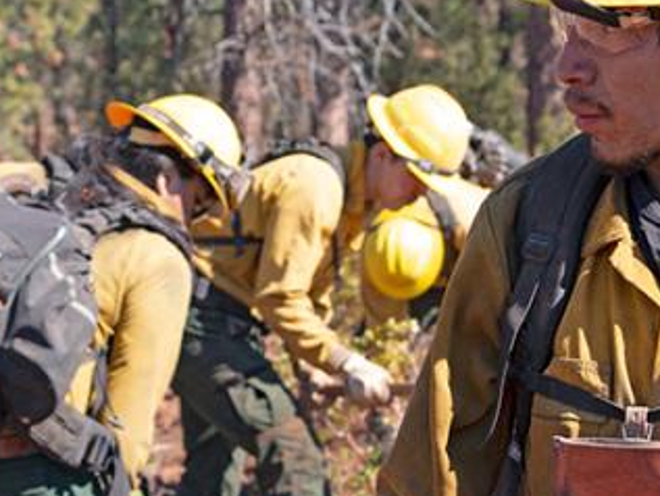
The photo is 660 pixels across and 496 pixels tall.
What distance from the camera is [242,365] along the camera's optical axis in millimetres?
6535

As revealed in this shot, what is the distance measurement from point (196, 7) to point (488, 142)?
7640 mm

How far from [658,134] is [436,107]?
4.22 meters

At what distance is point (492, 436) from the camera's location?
2437mm

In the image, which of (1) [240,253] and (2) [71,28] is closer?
(1) [240,253]

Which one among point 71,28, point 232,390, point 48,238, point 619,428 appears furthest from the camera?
point 71,28

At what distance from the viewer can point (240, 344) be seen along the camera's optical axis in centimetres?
660

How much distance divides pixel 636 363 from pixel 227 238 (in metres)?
4.41

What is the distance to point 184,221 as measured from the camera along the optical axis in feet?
16.1

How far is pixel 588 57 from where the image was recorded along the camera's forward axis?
228 cm

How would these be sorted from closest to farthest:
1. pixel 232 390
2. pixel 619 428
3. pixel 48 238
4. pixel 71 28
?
1. pixel 619 428
2. pixel 48 238
3. pixel 232 390
4. pixel 71 28

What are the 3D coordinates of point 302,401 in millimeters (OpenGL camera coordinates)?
(-120, -681, -7611)

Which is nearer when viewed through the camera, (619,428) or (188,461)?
(619,428)

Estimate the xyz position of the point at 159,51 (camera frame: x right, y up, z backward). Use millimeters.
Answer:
(-2325, 2680, -23307)

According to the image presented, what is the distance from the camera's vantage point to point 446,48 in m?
21.3

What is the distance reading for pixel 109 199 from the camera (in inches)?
182

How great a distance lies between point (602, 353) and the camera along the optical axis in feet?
7.41

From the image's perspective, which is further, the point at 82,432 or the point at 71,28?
the point at 71,28

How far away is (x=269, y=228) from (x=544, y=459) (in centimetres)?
411

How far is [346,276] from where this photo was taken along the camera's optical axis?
8976mm

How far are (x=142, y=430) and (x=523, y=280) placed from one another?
7.12ft

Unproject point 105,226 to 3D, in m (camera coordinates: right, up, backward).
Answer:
(-0.56, 0.05, -4.27)

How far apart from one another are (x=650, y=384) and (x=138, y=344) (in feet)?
7.35
